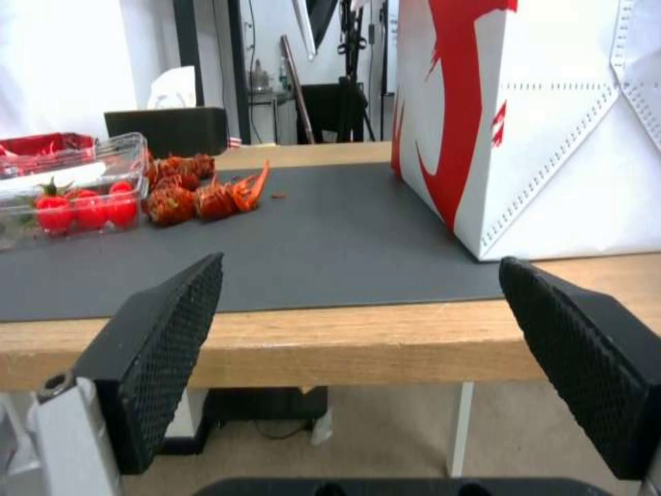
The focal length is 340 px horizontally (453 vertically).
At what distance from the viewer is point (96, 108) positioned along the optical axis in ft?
2.53

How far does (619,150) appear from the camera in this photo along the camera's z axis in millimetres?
243

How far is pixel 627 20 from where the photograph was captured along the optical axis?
0.22 m

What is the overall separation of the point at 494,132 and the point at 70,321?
0.30 metres

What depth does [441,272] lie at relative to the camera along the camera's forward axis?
249mm

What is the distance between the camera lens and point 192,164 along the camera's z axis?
1.584ft

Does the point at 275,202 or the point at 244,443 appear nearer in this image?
the point at 275,202

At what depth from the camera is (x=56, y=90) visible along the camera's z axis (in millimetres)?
768

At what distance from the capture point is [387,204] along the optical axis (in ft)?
1.27

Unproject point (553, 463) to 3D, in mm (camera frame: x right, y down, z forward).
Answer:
(703, 512, 1051)

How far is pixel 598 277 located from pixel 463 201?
10.0cm

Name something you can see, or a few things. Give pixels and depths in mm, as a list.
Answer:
- takeout bag [537, 117]: 229 mm

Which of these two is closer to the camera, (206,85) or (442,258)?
(442,258)

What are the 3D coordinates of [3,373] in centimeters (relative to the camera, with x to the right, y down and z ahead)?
(-19.5, 5.6, 19.7)

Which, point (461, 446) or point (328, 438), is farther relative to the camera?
point (328, 438)

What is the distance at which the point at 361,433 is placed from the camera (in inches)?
46.37

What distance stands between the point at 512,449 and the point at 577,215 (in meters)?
1.06

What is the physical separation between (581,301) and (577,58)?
200mm
